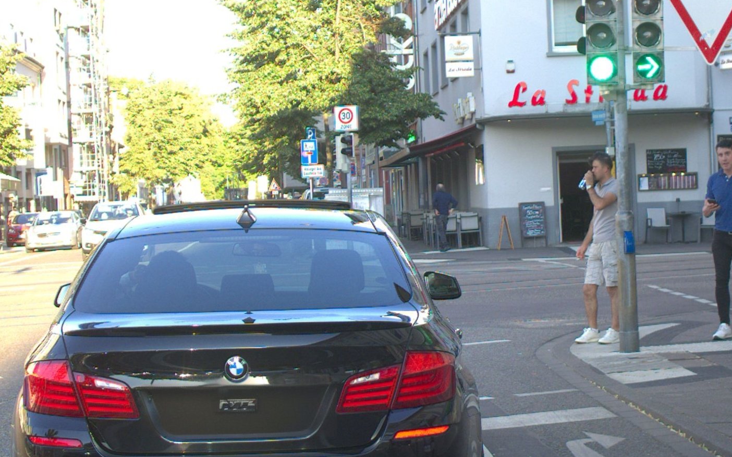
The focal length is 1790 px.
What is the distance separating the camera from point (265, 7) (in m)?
47.3

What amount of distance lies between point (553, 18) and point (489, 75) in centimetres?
209

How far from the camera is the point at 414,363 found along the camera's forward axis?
6.16 m

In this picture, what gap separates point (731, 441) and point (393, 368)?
13.9 ft

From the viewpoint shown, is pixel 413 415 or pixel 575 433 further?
pixel 575 433

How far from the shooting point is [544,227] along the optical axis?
145 ft

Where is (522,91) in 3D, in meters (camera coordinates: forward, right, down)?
(44.36, 3.86, -3.37)

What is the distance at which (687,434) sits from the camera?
10.6 metres

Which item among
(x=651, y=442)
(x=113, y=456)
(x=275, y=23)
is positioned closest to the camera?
(x=113, y=456)

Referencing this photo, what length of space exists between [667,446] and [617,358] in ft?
16.6

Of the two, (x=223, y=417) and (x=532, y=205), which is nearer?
(x=223, y=417)

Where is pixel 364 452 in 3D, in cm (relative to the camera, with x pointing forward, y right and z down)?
(611, 0, 76)

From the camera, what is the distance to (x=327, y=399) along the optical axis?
6.20m

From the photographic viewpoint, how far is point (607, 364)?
1472 cm

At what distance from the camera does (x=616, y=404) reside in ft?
40.3

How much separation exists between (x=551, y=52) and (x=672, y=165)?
4104mm

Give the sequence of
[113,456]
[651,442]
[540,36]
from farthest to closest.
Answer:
[540,36]
[651,442]
[113,456]

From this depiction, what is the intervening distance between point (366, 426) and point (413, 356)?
0.96 ft

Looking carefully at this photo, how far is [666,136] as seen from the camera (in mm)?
44532

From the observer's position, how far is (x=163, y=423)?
5.88 metres

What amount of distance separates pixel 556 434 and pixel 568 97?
34146mm

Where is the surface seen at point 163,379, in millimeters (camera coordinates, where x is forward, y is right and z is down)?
(6489, -737, 546)
